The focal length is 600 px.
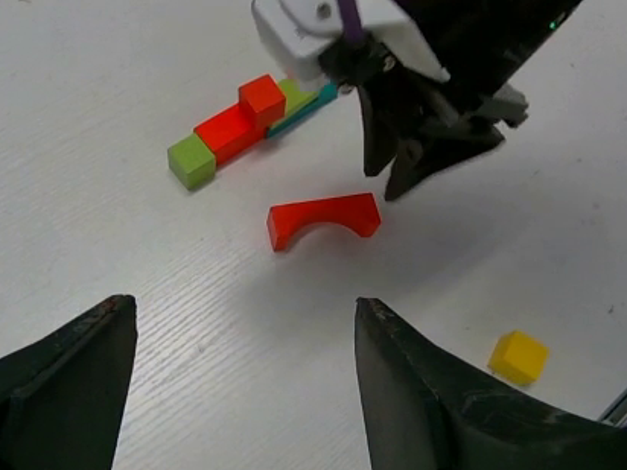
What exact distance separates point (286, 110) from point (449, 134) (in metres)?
0.17

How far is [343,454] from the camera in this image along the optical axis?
0.38 metres

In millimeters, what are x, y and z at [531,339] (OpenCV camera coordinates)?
(145, 70, 408)

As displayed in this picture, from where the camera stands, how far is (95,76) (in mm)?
459

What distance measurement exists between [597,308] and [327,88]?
10.27 inches

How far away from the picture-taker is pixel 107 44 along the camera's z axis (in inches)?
18.64

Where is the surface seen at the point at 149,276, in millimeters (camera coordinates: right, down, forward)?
(-112, 28, 403)

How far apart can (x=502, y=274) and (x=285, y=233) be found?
16.8cm

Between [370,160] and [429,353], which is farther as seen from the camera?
[370,160]

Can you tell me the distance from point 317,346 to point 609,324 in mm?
219

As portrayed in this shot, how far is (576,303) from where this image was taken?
1.490 feet

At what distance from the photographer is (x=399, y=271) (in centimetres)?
43.9

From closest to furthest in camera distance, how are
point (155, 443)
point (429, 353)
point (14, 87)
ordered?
point (429, 353)
point (155, 443)
point (14, 87)

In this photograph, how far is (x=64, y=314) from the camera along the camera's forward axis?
38.1cm

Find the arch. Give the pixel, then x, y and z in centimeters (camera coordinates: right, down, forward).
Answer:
[318, 210], at (0.3, -1.7, 42.1)

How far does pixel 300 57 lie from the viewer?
229 millimetres

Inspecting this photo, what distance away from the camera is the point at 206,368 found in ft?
1.26
